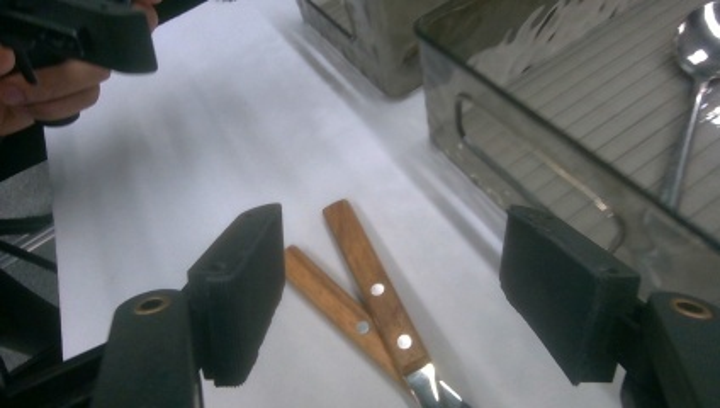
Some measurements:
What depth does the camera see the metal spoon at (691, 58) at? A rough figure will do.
0.20 m
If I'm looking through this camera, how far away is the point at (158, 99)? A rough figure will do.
0.31 m
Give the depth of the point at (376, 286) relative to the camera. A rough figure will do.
0.17 m
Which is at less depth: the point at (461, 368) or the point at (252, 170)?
The point at (461, 368)
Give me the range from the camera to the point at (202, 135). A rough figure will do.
0.27 m
